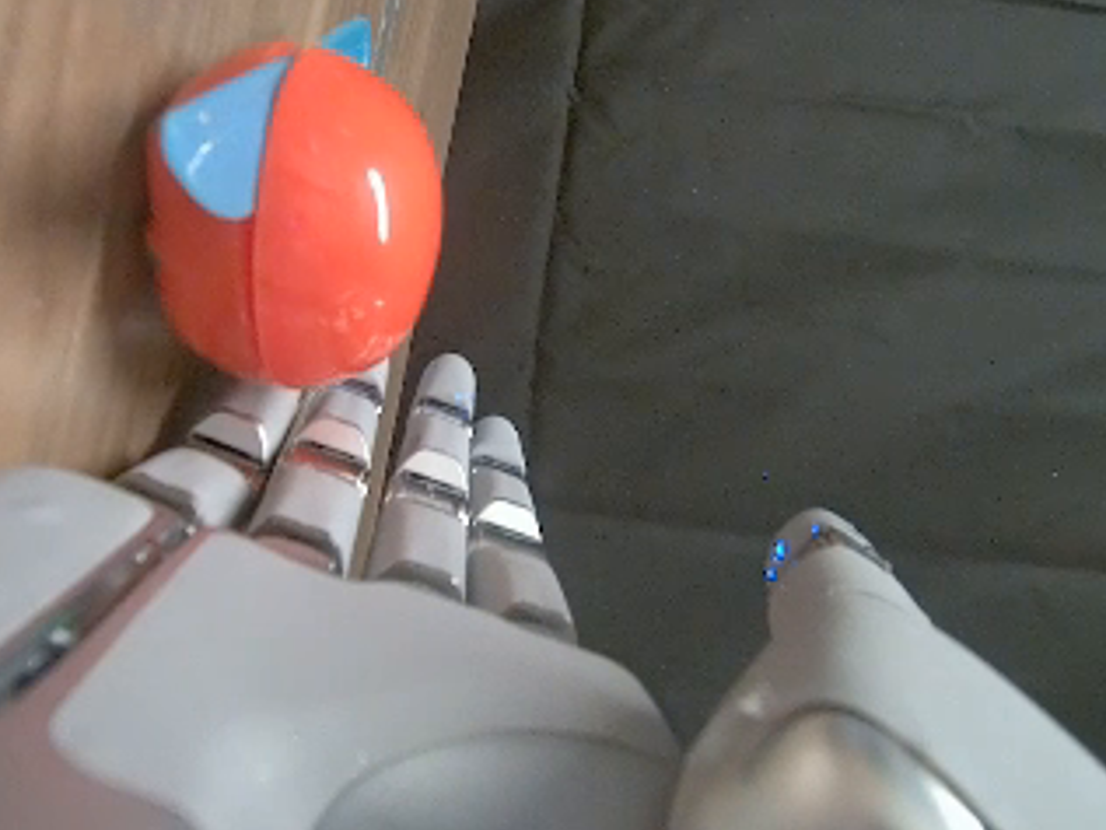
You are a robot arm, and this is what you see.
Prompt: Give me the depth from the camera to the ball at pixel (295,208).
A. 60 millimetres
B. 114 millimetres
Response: B

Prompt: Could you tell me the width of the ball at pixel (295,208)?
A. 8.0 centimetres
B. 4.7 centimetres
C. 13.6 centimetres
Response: B

